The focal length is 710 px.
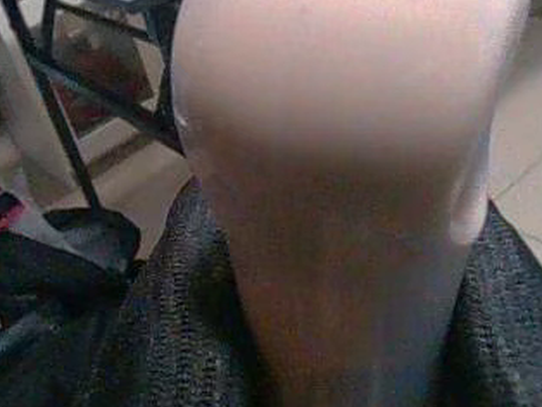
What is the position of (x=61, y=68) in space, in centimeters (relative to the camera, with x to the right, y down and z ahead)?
(-32.2, -20.9, 105.9)

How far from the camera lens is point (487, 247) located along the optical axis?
6.9cm

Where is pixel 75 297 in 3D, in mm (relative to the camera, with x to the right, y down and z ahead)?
(-260, 123, 939)

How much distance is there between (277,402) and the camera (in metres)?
0.069

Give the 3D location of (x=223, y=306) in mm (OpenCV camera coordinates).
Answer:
(-4, 10, 67)

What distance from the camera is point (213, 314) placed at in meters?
0.066

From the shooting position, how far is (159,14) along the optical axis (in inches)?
26.24

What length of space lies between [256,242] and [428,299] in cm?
1.6

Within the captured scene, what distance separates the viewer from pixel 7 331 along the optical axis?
35.57 inches

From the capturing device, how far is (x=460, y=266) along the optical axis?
0.062 m

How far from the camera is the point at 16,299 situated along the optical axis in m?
0.943

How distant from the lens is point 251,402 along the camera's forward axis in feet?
0.217

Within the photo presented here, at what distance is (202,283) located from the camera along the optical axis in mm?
68
